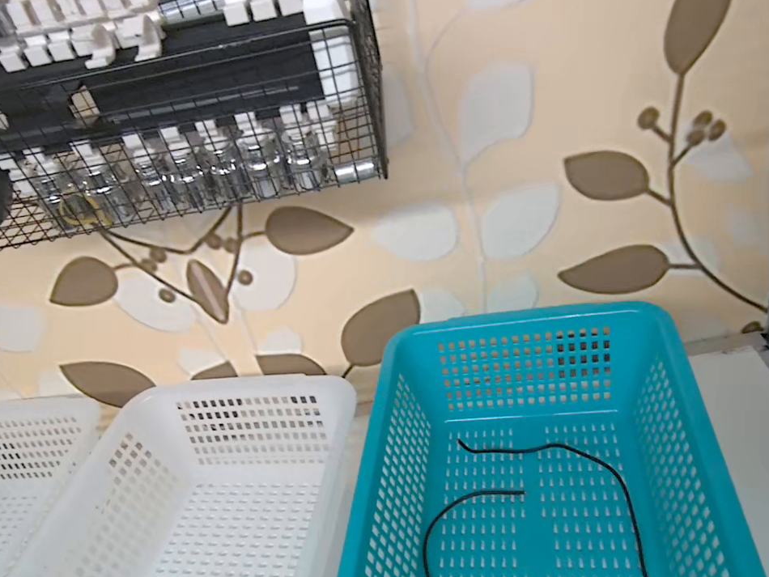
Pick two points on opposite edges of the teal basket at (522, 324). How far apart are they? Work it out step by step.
Physical span ≈ 25.9 cm
Opposite edges: (343, 554), (753, 543)
Span in pixels = sqrt((753 - 343)^2 + (554 - 543)^2) = 410 px
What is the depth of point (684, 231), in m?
0.535
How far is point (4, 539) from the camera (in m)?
0.620
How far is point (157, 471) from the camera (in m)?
0.584
